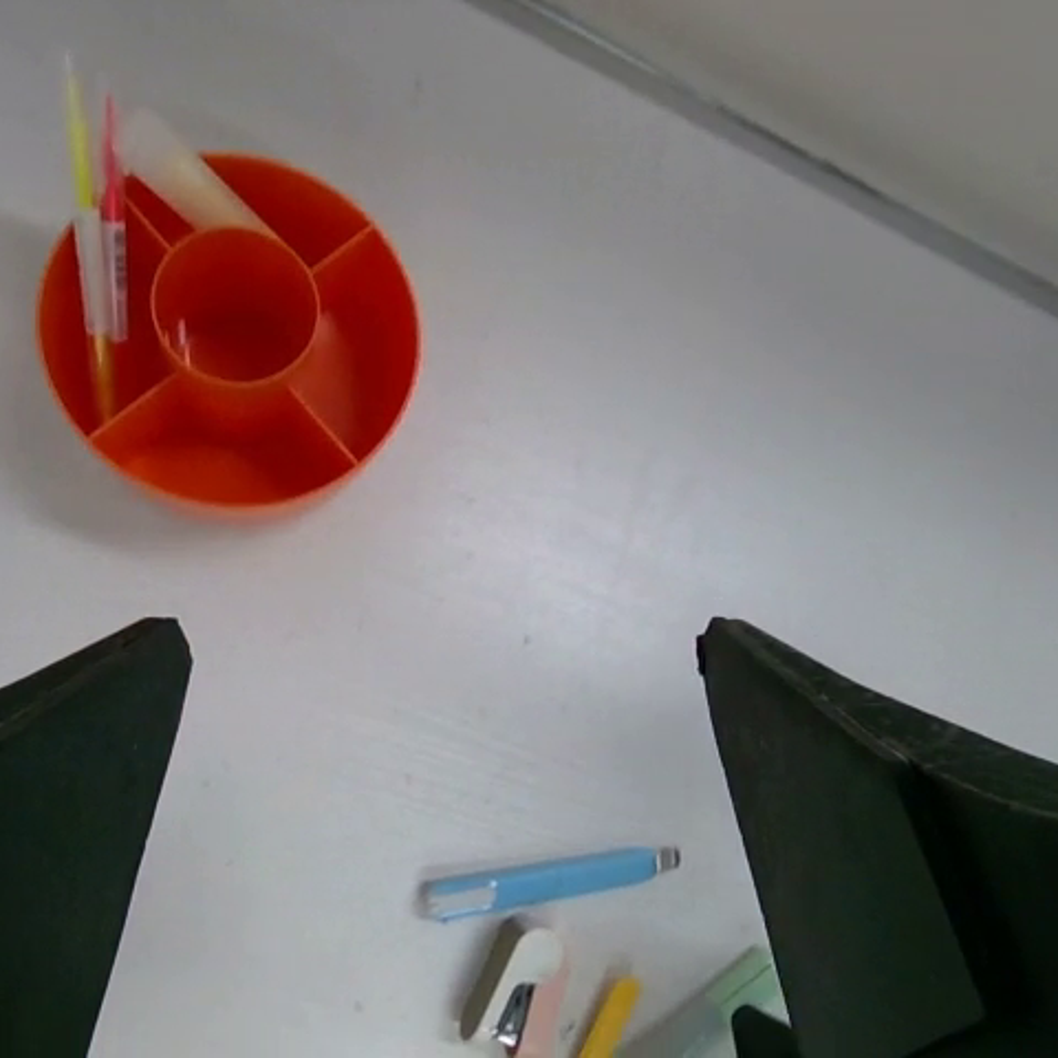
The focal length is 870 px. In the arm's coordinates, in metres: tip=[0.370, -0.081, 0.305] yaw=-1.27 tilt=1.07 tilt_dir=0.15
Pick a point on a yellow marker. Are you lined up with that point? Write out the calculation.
Yellow marker: at (611, 1023)
Where the gripper would land if it went straight down: (309, 664)
Error right in the picture: about 0.157 m
Error up in the picture: about -0.183 m
Picture right, in the arm's axes = (cos(yaw), sin(yaw)) = (cos(-1.27), sin(-1.27)) = (0.296, -0.955)
Picture up, in the arm's axes = (-sin(yaw), cos(yaw)) = (0.955, 0.296)
Move = error right * picture right + error up * picture up = 0.157 * (0.296, -0.955) + (-0.183) * (0.955, 0.296) = (-0.128, -0.204) m
Goal = tip + move = (0.370, -0.081) + (-0.128, -0.204) = (0.242, -0.285) m
Distance to move = sqrt((-0.128)^2 + (-0.204)^2) = 0.241 m
Lined up (within 0.02 m)? 0.241 >= 0.02, so no
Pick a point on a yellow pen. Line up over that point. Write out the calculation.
Yellow pen: at (87, 210)
Where the gripper would land if it went straight down: (309, 664)
Error right in the picture: about -0.097 m
Error up in the picture: about 0.168 m
Picture right, in the arm's axes = (cos(yaw), sin(yaw)) = (cos(-1.27), sin(-1.27)) = (0.296, -0.955)
Picture up, in the arm's axes = (-sin(yaw), cos(yaw)) = (0.955, 0.296)
Move = error right * picture right + error up * picture up = -0.097 * (0.296, -0.955) + 0.168 * (0.955, 0.296) = (0.132, 0.142) m
Goal = tip + move = (0.370, -0.081) + (0.132, 0.142) = (0.502, 0.061) m
Distance to move = sqrt(0.132^2 + 0.142^2) = 0.194 m
Lined up before moving (within 0.02 m)? 0.194 >= 0.02, so no
